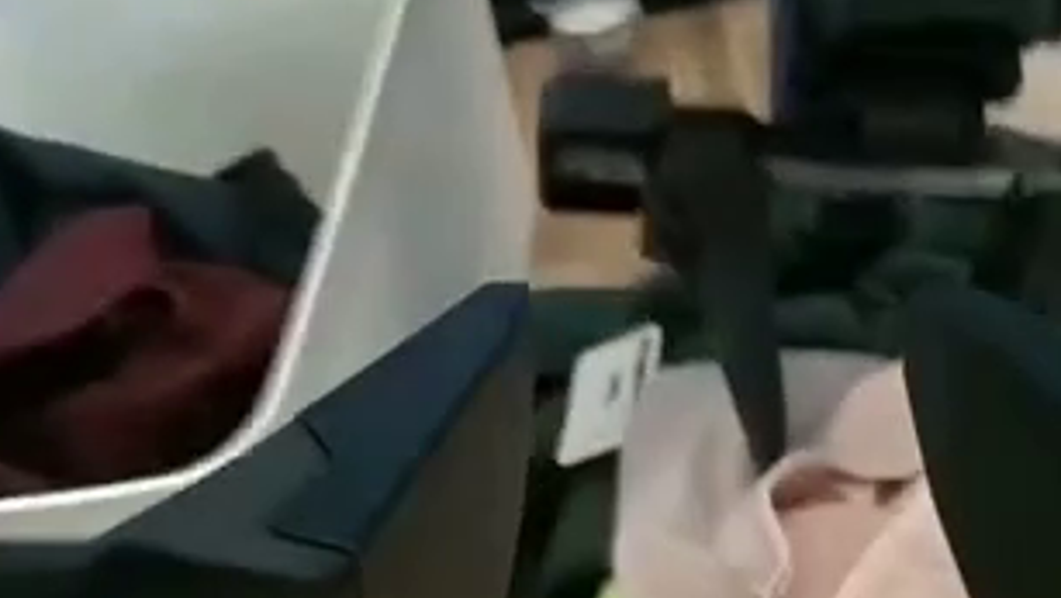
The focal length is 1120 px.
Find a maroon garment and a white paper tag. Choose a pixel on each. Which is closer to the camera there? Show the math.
Maroon garment: at (81, 381), depth ≈ 34.8 cm
White paper tag: at (620, 364), depth ≈ 39.3 cm
Compare the depths: 34.8 < 39.3
Closer to the camera: maroon garment
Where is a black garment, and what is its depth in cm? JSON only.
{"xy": [233, 219], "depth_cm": 45.2}
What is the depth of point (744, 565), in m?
0.28
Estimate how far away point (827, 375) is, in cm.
32.6
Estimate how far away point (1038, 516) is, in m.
0.08
